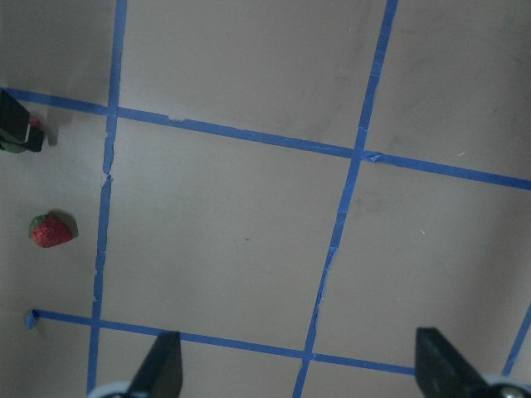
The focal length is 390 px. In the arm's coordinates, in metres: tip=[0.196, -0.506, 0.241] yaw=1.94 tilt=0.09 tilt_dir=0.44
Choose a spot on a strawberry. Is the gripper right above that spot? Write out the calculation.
Strawberry: pixel (48, 231)
Spot straight below the gripper: (279, 210)
Error right in the image ≈ -0.227 m
Error up in the image ≈ -0.010 m
Image right, in the arm's axes = (cos(yaw), sin(yaw)) = (cos(1.94), sin(1.94)) = (-0.361, 0.933)
Image up, in the arm's axes = (-sin(yaw), cos(yaw)) = (-0.933, -0.361)
Move = error right * image right + error up * image up = -0.227 * (-0.361, 0.933) + (-0.010) * (-0.933, -0.361) = (0.091, -0.208) m
New position = tip + move = (0.196, -0.506) + (0.091, -0.208) = (0.287, -0.714) m
Distance to move = sqrt(0.091^2 + (-0.208)^2) = 0.227 m
Lined up (within 0.02 m)? 0.227 >= 0.02, so no
